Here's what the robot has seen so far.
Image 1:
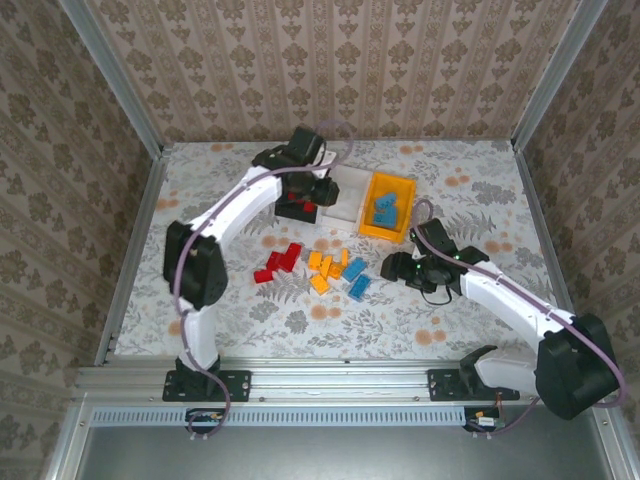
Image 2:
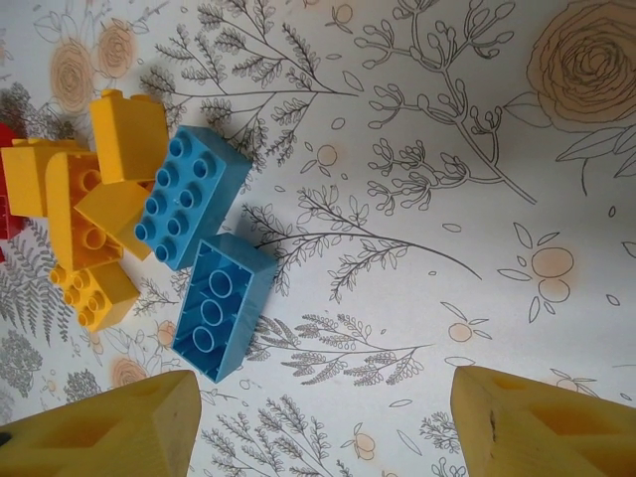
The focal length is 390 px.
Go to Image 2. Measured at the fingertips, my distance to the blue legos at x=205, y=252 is 10.3 centimetres.
